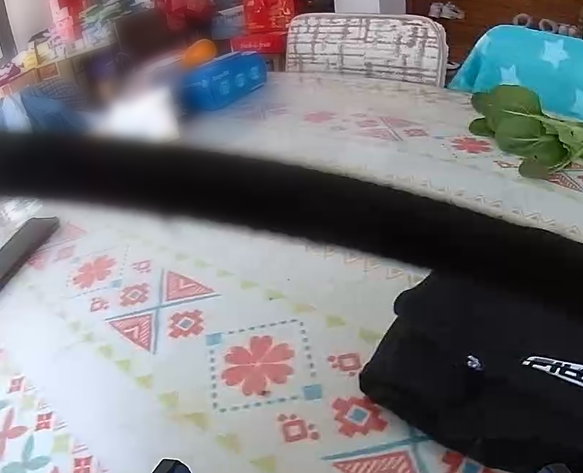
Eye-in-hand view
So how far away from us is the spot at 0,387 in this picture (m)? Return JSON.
{"answer_m": 0.318}
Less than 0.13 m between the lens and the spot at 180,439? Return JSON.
{"answer": false}
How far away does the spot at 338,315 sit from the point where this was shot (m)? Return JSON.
{"answer_m": 0.316}
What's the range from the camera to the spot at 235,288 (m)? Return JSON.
{"answer_m": 0.361}
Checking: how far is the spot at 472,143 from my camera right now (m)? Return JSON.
{"answer_m": 0.528}
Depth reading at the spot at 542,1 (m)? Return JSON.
{"answer_m": 2.686}
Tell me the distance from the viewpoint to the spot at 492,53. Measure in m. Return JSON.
{"answer_m": 0.724}
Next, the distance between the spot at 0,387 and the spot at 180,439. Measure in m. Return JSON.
{"answer_m": 0.201}
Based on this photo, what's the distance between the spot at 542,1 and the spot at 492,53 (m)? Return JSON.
{"answer_m": 2.874}
